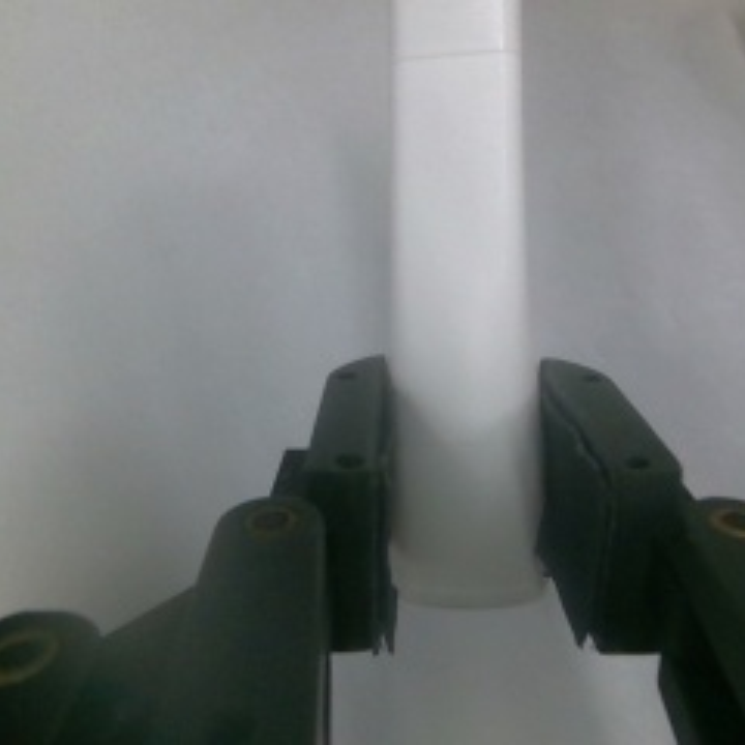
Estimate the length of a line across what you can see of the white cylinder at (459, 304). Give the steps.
Real size ≈ 1.7 cm
Edges: (395, 304), (526, 304)
Size in pixels = 526 − 395 = 131 px
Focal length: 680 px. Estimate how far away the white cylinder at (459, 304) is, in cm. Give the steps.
Distance = focal length × real size ÷ size in pixels = 680 × 1.7 ÷ 131 = 8.8 cm
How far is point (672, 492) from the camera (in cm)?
7.0
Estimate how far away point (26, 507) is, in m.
0.15
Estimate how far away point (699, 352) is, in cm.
14.0
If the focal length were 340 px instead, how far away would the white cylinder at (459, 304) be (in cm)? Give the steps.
Distance = focal length × real size ÷ size in pixels = 340 × 1.7 ÷ 131 = 4.4 cm
